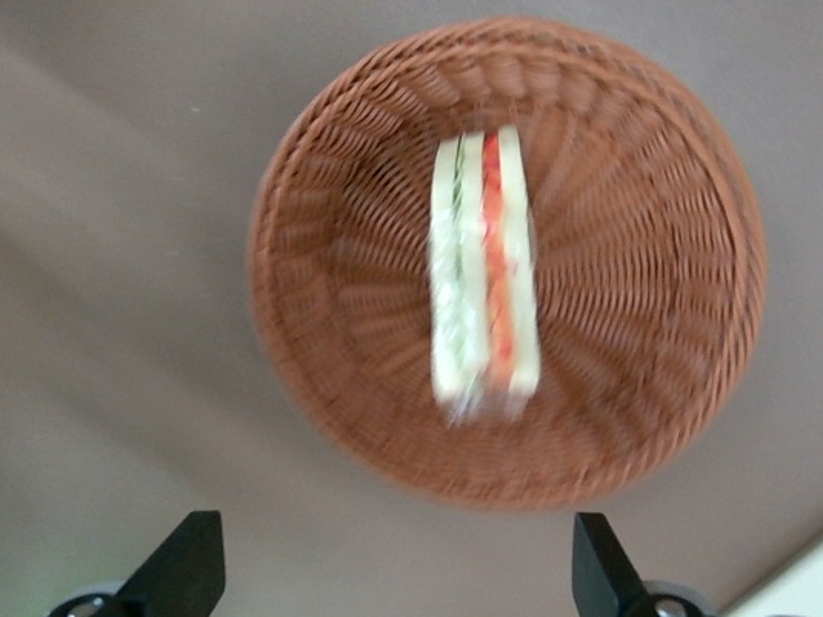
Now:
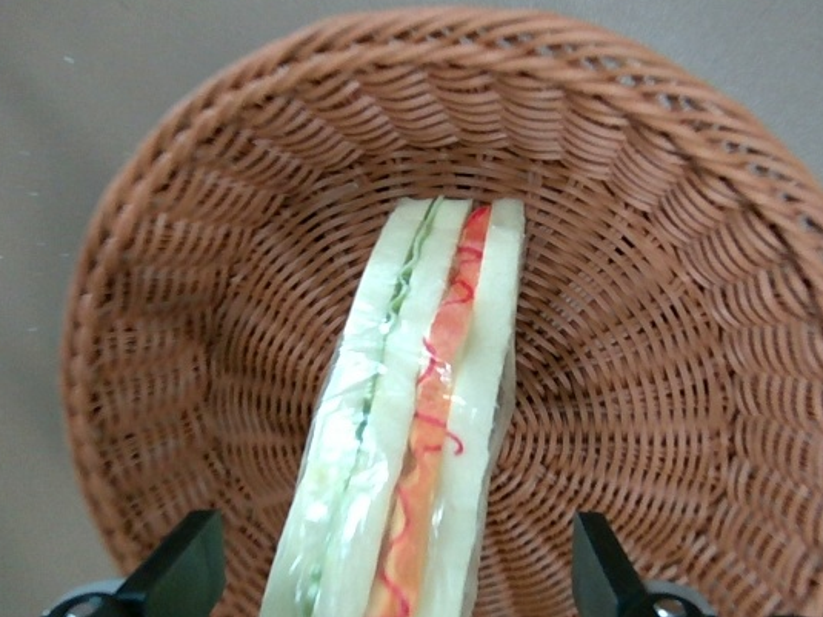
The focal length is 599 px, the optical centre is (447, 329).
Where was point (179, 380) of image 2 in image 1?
[320, 296]
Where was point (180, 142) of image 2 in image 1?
[303, 143]
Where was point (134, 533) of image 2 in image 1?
[318, 395]
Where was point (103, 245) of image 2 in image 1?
[267, 215]
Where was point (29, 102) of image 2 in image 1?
[177, 143]
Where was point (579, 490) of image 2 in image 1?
[586, 304]
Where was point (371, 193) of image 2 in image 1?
[413, 146]
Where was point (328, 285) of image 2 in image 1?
[399, 212]
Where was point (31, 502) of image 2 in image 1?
[230, 412]
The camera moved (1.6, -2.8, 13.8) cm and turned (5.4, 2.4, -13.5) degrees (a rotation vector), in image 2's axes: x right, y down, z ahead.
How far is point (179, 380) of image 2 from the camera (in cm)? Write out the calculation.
Match in image 1: (320, 296)
Lens distortion: small
Corrected for the turn = (320, 296) rotated by (-5.4, -2.4, 13.5) degrees = (299, 320)
Shift in x = 299 − 179 = 120 px
Pixels from centre = 299 − 447 = -148 px
Depth = (focal length × move right − pixels from centre × move ahead) ÷ shift = (599 × 1.6 − (-148) × 13.8) ÷ 120 = (958.4 − (-2042.4)) ÷ 120 = 3000.8 ÷ 120 = 25.0 cm
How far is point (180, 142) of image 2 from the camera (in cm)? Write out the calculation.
Match in image 1: (303, 143)
Lens distortion: small
Corrected for the turn = (303, 143) rotated by (-5.4, -2.4, 13.5) degrees = (321, 171)
Shift in x = 321 − 180 = 141 px
Pixels from centre = 321 − 447 = -126 px
Depth = (focal length × move right − pixels from centre × move ahead) ÷ shift = (599 × 1.6 − (-126) × 13.8) ÷ 141 = (958.4 − (-1738.8)) ÷ 141 = 2697.2 ÷ 141 = 19.1 cm
